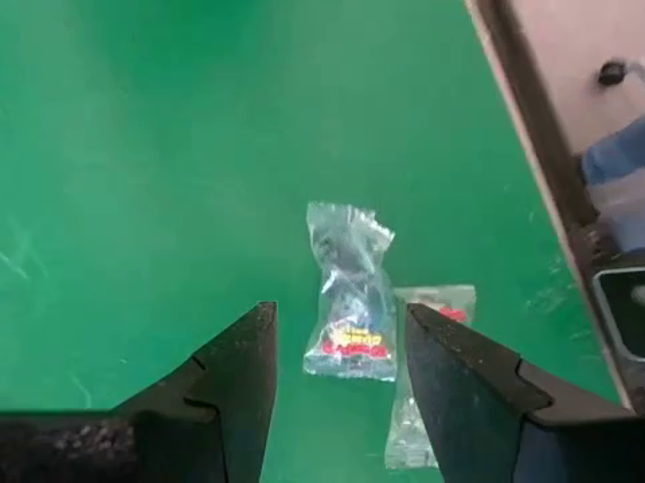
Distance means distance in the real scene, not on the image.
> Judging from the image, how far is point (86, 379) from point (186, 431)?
151 mm
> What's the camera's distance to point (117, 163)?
179 mm
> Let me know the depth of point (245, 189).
188 mm
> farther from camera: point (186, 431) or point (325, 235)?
point (325, 235)
